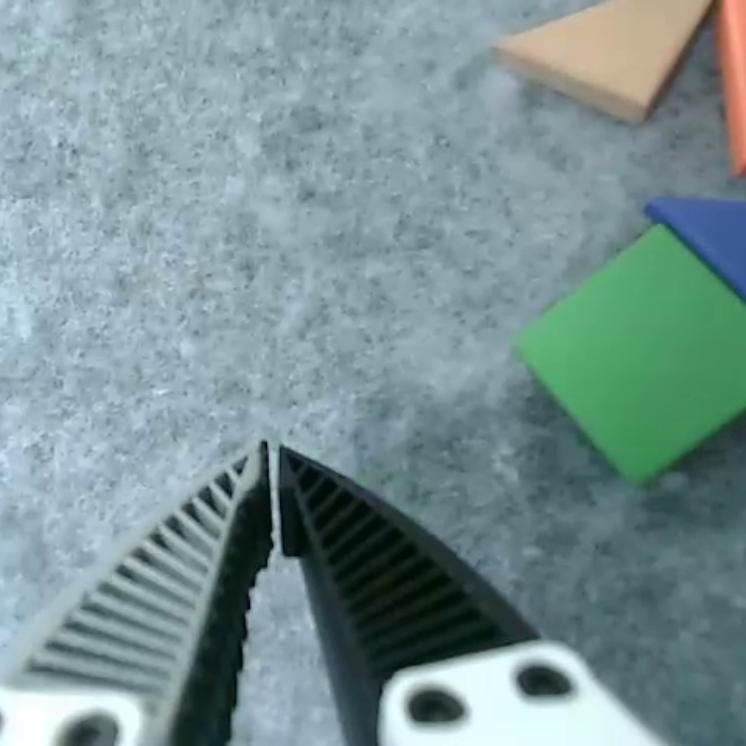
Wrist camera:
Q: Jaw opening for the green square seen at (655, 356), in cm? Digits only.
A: 3.5
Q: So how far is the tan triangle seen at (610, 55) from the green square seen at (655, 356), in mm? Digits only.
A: 61
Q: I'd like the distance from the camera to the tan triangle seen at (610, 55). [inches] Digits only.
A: 5.5
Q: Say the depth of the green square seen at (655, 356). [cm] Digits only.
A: 12.8
